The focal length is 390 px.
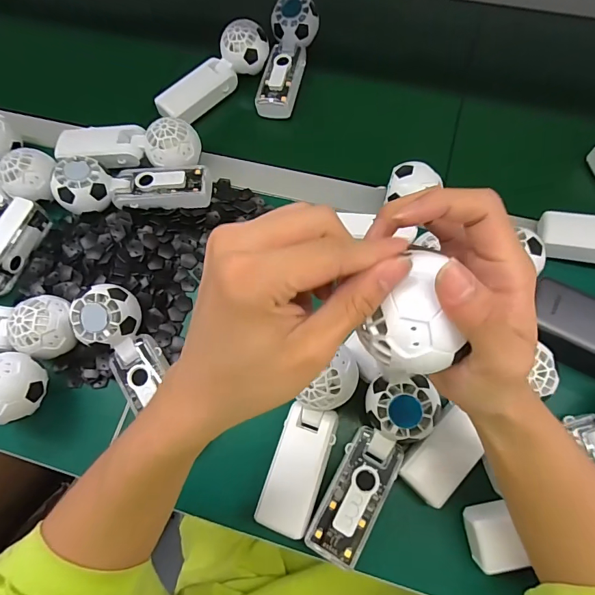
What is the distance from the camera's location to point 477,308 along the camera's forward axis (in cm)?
16.6

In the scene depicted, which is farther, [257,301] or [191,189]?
[191,189]

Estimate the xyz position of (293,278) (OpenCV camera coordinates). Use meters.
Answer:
(-0.002, -0.008, 0.158)

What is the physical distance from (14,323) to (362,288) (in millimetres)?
358

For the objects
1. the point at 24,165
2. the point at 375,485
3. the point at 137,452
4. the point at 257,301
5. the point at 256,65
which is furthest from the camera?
the point at 256,65

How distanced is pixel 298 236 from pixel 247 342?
5.2cm

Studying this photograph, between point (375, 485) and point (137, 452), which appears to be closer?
point (137, 452)

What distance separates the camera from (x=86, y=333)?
14.70 inches

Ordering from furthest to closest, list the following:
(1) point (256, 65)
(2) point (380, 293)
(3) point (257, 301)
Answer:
1. (1) point (256, 65)
2. (2) point (380, 293)
3. (3) point (257, 301)

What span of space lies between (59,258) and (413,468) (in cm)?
42.9

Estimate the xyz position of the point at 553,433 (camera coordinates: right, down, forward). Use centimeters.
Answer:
(14.6, 7.7, 22.5)

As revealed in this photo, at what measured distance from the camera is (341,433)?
0.372m

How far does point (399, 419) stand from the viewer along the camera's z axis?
332 mm

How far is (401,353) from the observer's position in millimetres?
189

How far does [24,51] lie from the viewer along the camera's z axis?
2.502ft

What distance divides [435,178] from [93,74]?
0.875m

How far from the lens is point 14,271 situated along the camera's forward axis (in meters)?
0.436

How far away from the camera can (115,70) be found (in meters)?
0.940

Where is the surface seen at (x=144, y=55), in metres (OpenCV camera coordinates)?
(-0.383, -0.606, 0.987)

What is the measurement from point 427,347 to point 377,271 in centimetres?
4.4

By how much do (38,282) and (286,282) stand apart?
0.392m

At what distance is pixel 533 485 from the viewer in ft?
0.782

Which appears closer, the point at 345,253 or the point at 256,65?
the point at 345,253
